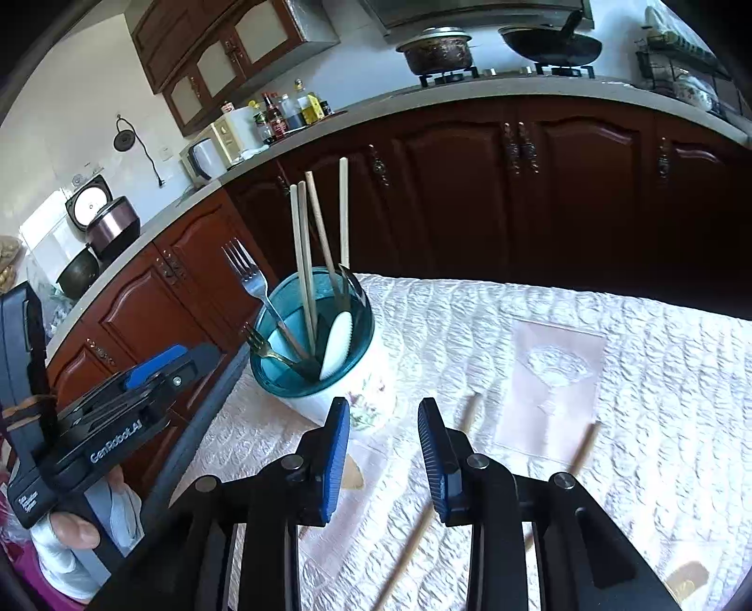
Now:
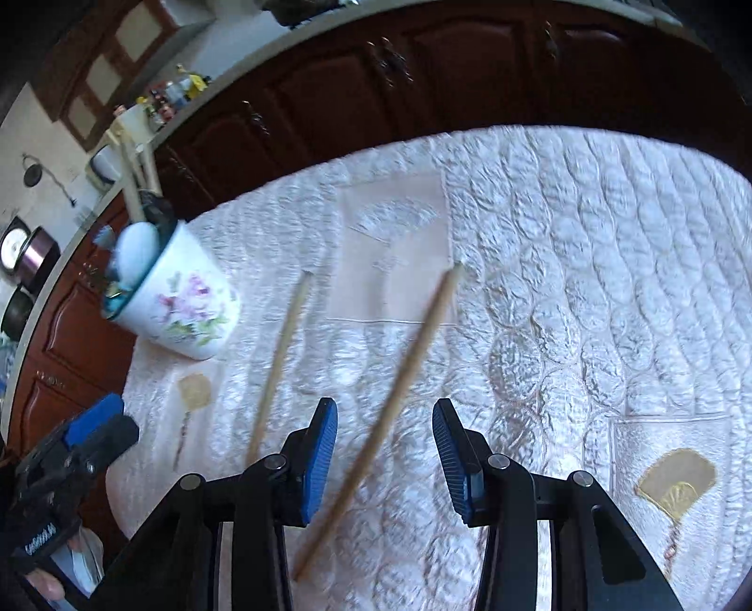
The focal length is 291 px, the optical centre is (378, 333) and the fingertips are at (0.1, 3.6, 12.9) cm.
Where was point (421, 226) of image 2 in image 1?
[578, 381]
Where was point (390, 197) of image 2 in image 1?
[559, 346]
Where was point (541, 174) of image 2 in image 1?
[666, 355]
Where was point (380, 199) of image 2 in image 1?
[551, 346]
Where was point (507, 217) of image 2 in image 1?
[637, 388]
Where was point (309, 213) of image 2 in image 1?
[483, 334]
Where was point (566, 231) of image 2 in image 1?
[669, 405]
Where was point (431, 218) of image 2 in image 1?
[587, 376]
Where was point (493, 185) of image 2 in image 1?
[635, 359]
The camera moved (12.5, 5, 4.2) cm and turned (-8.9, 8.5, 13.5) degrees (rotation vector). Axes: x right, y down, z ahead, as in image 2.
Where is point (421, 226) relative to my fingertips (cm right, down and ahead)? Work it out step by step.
In image 1: (578, 381)
Lens distortion: too large to triangulate
Estimated depth ≈ 21.6 cm
Right of the camera ≈ 3.3 cm
Down from the camera ≈ -8.4 cm
From the fingertips = (right, down, depth) - fingertips = (3.3, -8.4, 21.6) - (0.1, 3.6, 12.9) = (3.2, -12.0, 8.7) cm
If I closed now, would that point be between the fingertips? no
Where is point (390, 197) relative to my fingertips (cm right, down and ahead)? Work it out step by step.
In image 1: (559, 346)
Lens distortion: too large to triangulate
Estimated depth ≈ 22.4 cm
Right of the camera ≈ 1.0 cm
Down from the camera ≈ -11.4 cm
From the fingertips = (right, down, depth) - fingertips = (1.0, -11.4, 22.4) - (0.1, 3.6, 12.9) = (0.9, -15.0, 9.5) cm
If I closed now, would that point be between the fingertips? no
